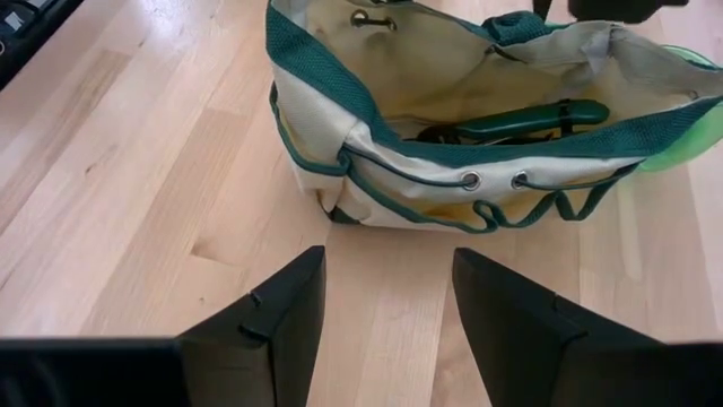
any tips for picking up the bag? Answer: it's soft and open at the top, so pinch the fabric rim firmly and keep it upright so nothing spills out.
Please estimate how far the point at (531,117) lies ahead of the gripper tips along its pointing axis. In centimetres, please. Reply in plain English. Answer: About 13.5 centimetres.
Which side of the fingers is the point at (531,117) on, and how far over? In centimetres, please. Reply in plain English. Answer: For the point at (531,117): 9.6 centimetres to the right.
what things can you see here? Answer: there's an open fabric bag with a green-handled item inside, a bright green object behind it, some black objects at the edges, and the dark gripper jaws, all over a light wood surface.
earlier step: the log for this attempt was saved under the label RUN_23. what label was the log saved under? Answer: RUN_23
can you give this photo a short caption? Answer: a gripper reaching toward an open canvas bag on a wooden surface.
